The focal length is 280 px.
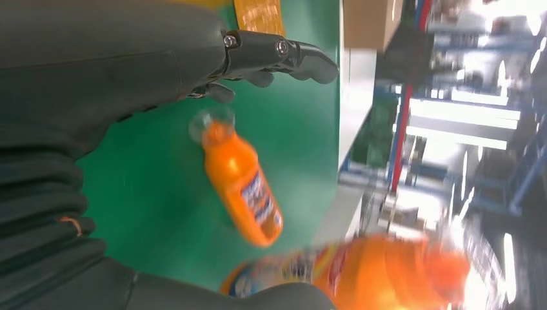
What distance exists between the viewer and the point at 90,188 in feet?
0.865

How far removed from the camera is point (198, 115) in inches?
14.76

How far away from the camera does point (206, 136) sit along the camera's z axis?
37.0cm
